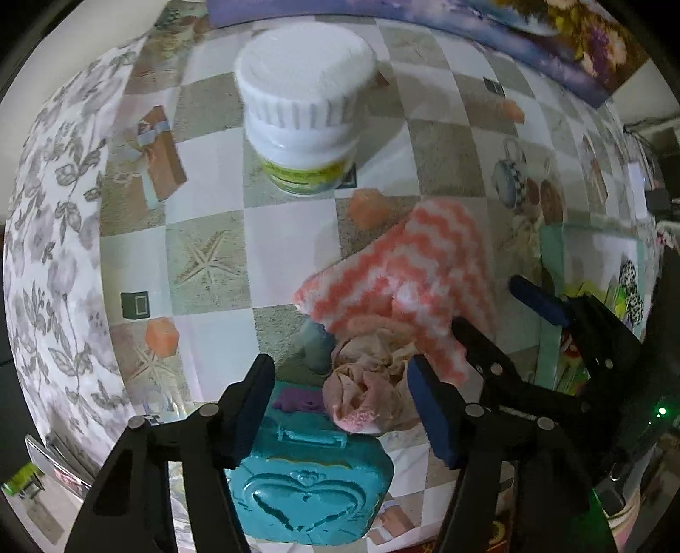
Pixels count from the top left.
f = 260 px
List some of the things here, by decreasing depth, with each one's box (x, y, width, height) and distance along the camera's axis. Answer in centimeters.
teal plastic case: [534, 224, 112, 165]; 16.8 cm
pink striped cloth: [293, 198, 202, 187]; 13.8 cm
purple toy: [272, 387, 53, 27]; 13.5 cm
pink crumpled cloth: [322, 316, 97, 119]; 11.3 cm
teal box: [226, 382, 168, 164]; 8.8 cm
white plastic jar: [235, 22, 142, 173]; 6.3 cm

